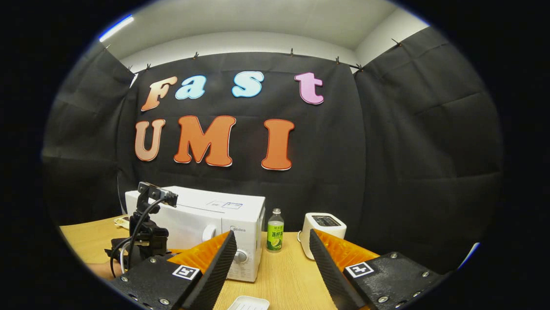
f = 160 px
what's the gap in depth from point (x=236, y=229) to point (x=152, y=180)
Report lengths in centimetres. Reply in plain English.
From the viewpoint, point (x=152, y=180) is farther than point (x=236, y=229) by approximately 47.9 cm.

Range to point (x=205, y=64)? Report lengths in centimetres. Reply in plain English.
From the lens, point (x=205, y=64) is about 89.0 cm away.

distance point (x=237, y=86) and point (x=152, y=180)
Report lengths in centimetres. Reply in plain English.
The actual distance between point (x=237, y=86) and point (x=152, y=180) is close to 87.7 cm.

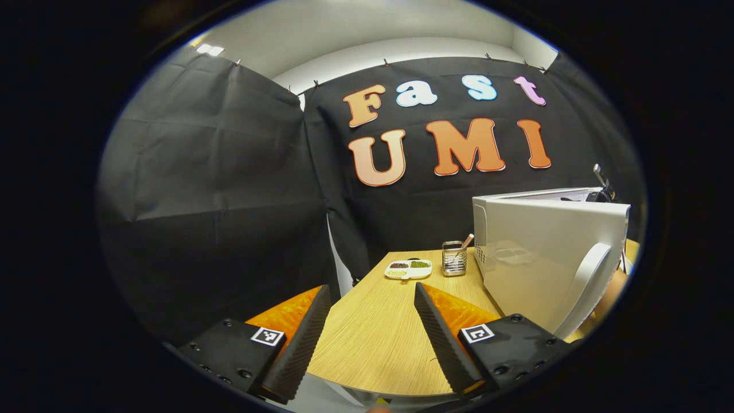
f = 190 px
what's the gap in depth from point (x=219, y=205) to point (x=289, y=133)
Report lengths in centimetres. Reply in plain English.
From the viewpoint, point (x=289, y=133) is farther than point (x=219, y=205) by approximately 44.0 cm.

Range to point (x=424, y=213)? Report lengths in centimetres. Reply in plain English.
From the lens, point (x=424, y=213) is about 90.2 cm away.

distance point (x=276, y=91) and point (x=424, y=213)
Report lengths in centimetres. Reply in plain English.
The actual distance between point (x=276, y=91) and point (x=424, y=213) is close to 124.5 cm.

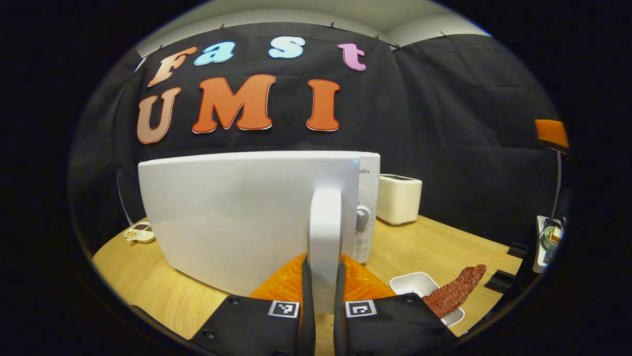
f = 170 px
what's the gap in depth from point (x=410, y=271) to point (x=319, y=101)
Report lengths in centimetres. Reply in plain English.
From the viewpoint, point (x=319, y=101) is farther than point (x=410, y=271) by approximately 48.5 cm.

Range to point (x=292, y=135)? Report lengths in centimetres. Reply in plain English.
From the lens, point (x=292, y=135) is about 71.4 cm away.

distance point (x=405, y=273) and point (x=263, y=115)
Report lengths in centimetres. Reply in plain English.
The actual distance between point (x=405, y=273) and point (x=263, y=115) is close to 77.5 cm.

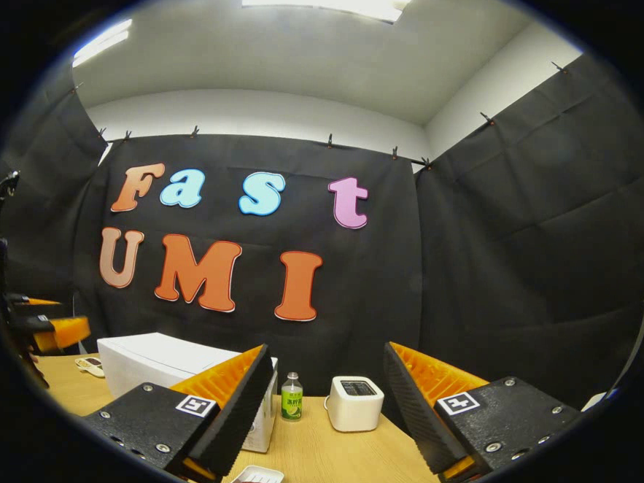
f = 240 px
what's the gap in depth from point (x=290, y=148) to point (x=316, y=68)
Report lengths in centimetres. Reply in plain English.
From the viewpoint, point (x=316, y=68) is farther than point (x=290, y=148) by approximately 45.9 cm.

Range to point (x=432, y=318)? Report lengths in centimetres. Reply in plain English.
From the lens, point (x=432, y=318) is about 95.4 cm away.

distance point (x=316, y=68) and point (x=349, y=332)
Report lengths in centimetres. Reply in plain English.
The actual distance between point (x=316, y=68) and point (x=349, y=332) is close to 232.1 cm.

